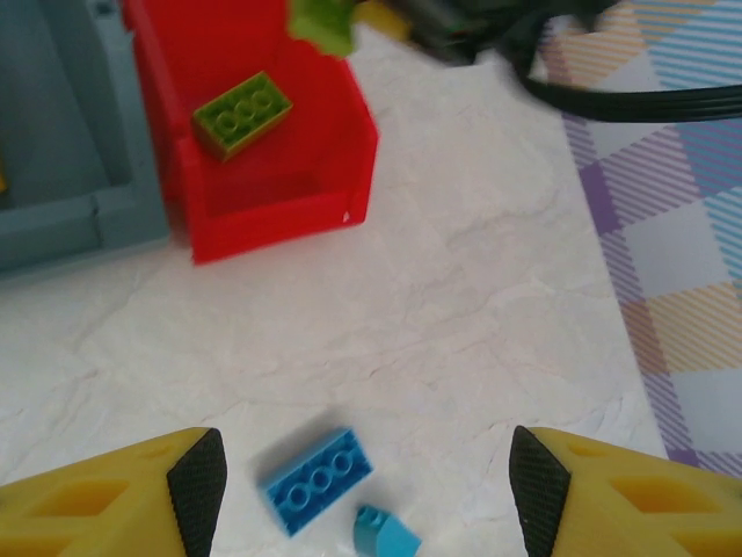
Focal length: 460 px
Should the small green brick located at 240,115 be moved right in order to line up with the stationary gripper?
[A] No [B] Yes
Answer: [B]
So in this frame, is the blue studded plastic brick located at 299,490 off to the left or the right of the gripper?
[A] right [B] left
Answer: [B]
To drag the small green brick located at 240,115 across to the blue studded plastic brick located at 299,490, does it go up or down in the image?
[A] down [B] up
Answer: [A]
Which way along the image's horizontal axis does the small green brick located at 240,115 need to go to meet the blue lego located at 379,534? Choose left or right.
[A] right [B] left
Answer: [A]
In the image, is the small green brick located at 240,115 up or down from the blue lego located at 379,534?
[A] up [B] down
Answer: [A]
